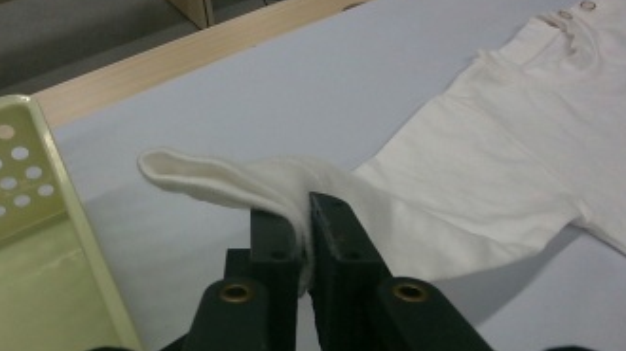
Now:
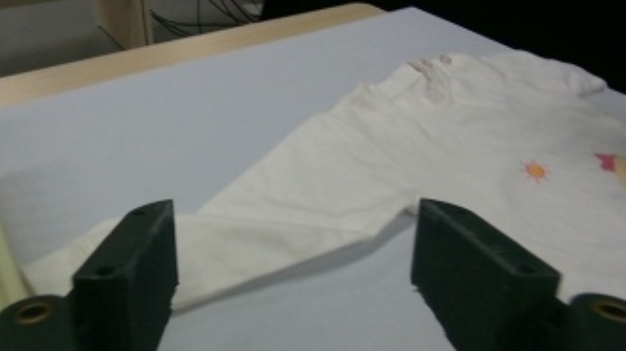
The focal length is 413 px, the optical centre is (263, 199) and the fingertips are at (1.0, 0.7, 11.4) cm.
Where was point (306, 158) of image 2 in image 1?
[427, 153]
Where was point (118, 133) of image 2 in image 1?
[209, 137]
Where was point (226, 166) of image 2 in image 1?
[334, 168]
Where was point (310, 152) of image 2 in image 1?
[431, 146]
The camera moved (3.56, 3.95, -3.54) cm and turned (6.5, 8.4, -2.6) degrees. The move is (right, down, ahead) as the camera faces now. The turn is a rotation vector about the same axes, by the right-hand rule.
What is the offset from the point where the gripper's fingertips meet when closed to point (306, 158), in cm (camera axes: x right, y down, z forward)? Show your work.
In image 1: (427, 153)
Lens distortion: small
Corrected for the turn = (427, 153) rotated by (-6.5, -8.4, 2.6) degrees = (360, 207)
Shift in x = 360 - 306 = 54 px
Pixels from centre = 360 - 263 = 97 px
Depth = (focal length * move right - pixels from centre * move ahead) / shift = (413 * 3.56 - 97 * (-3.54)) / 54 = (1470.28 - (-343.38)) / 54 = 1813.66 / 54 = 33.6 cm
Right of the camera = (x - centre x) * depth / focal length = (306 - 263) * 33.6 / 413 = 3.5 cm
Down from the camera = (y - centre y) * depth / focal length = (158 - 199) * 33.6 / 413 = -3.3 cm
From the fingertips = (right, down, depth) - fingertips = (3.5, -3.3, 33.6) - (1.0, 0.7, 11.4) = (2.5, -4.0, 22.2) cm
Is that point where the fingertips would close? no
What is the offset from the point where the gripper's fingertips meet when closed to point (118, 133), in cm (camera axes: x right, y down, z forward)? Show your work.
In image 1: (209, 137)
Lens distortion: small
Corrected for the turn = (209, 137) rotated by (-6.5, -8.4, 2.6) degrees = (149, 179)
Shift in y = 179 - 133 = 46 px
Pixels from centre = 179 - 199 = -20 px
Depth = (focal length * move down - pixels from centre * move ahead) / shift = (413 * 3.95 - (-20) * (-3.54)) / 46 = (1631.35 - 70.8) / 46 = 1560.55 / 46 = 33.9 cm
Right of the camera = (x - centre x) * depth / focal length = (118 - 263) * 33.9 / 413 = -11.9 cm
Down from the camera = (y - centre y) * depth / focal length = (133 - 199) * 33.9 / 413 = -5.4 cm
From the fingertips = (right, down, depth) - fingertips = (-11.9, -5.4, 33.9) - (1.0, 0.7, 11.4) = (-12.9, -6.1, 22.5) cm
Is that point where the fingertips would close? no
